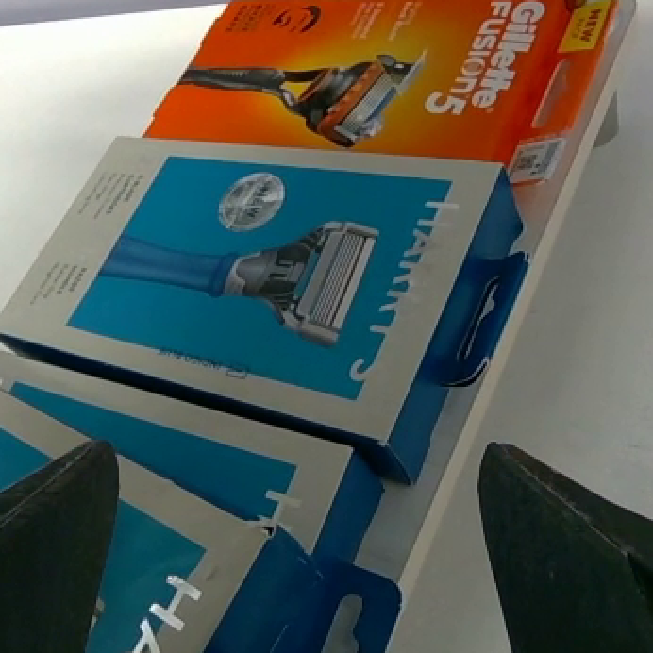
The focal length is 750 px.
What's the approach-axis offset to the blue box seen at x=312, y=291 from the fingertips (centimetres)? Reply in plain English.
The remaining forward travel before the fingers are even with the blue box seen at x=312, y=291 is 10.2cm.
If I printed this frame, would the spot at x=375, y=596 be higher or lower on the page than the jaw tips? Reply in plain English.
The spot at x=375, y=596 is lower in the frame.
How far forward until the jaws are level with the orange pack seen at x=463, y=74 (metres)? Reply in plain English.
Measured along the approach axis, the fingertips are short of the orange pack seen at x=463, y=74 by 0.198m.
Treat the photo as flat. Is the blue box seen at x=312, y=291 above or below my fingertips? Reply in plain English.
The blue box seen at x=312, y=291 appears above the fingertips in the photo.
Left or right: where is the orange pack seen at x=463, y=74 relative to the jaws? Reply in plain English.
The lateral correction needed for the orange pack seen at x=463, y=74 is to the right.
